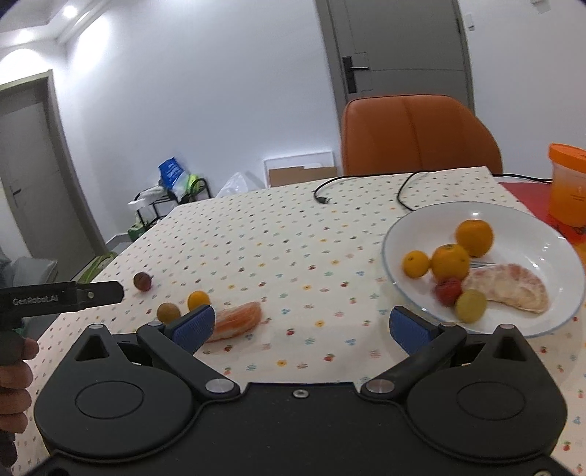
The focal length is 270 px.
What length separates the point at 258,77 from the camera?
1487 millimetres

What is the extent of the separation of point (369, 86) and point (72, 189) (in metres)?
2.703

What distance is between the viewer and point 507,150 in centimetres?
105.2

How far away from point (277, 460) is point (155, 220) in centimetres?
246.9

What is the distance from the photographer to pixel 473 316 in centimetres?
17.5

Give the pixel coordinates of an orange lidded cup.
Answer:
(568, 187)

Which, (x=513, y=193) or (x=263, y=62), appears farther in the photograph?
(x=263, y=62)

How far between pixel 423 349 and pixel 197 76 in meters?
2.000

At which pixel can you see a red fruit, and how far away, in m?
[448, 291], 0.195 m

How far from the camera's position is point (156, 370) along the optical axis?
0.186 feet

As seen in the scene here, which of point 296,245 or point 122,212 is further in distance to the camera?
point 122,212

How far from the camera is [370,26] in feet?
3.945

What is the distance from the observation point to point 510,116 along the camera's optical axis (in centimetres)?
94.0

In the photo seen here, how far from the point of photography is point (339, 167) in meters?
1.704

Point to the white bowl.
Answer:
[527,245]

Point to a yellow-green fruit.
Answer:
(471, 306)

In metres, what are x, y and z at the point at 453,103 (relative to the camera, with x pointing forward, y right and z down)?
(0.606, 0.425, -0.389)

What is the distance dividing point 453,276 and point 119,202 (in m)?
2.731

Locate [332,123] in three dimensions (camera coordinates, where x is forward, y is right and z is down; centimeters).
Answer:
(157.4, 19.3, -73.7)

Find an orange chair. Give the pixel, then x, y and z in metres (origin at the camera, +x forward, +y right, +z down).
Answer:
(418, 136), at (0.640, 0.309, -0.282)

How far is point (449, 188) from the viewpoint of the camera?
0.406 m

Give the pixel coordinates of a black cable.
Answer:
[323,199]
